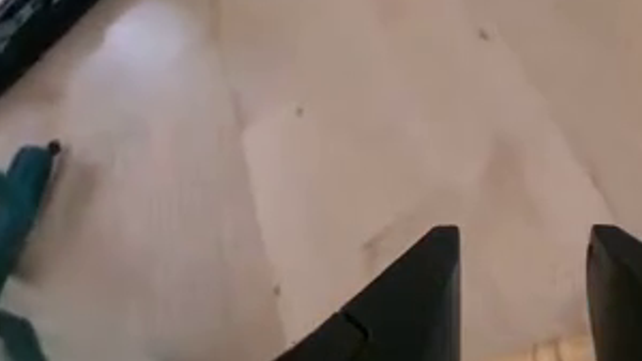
The distance between the lens and the spot at pixel [602, 210] is 21.5cm.
The distance between the lens and the spot at pixel [287, 43] is 36.3cm.
The distance between the lens and the spot at pixel [234, 265] is 33.1cm.
The distance between the lens and the spot at pixel [48, 176] is 47.6cm.
The distance between the lens and the spot at pixel [225, 157] is 36.5cm.
The distance between the lens and the spot at pixel [161, 97] is 43.0cm.
